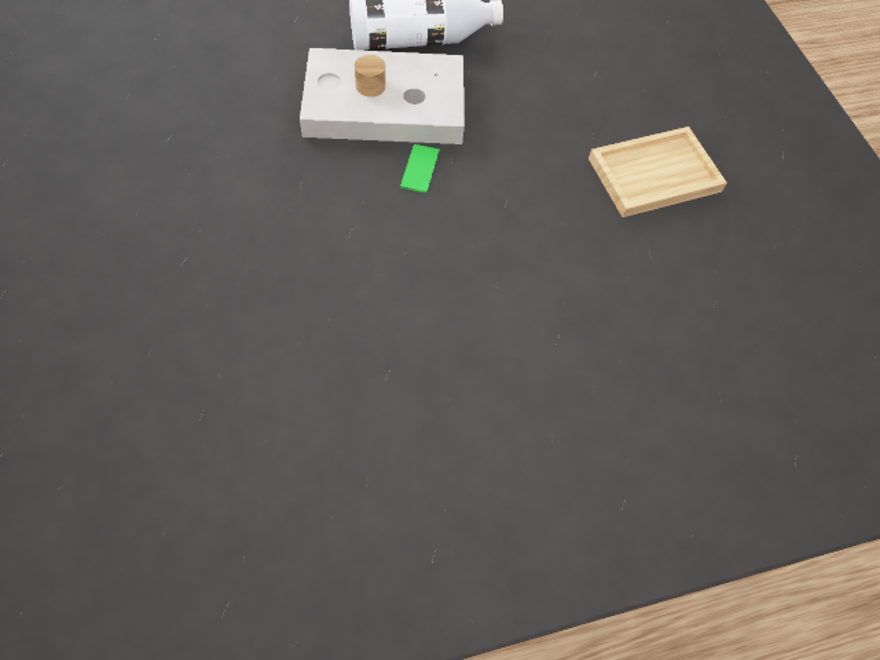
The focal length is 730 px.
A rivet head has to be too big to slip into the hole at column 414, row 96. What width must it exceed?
2.7 centimetres
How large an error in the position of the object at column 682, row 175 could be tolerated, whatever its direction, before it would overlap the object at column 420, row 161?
18.4 centimetres
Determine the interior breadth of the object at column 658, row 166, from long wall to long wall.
7.9 centimetres
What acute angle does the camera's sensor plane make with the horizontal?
29 degrees
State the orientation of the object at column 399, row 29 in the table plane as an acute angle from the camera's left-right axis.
10 degrees
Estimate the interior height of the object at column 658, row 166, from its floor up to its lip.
0.8 centimetres
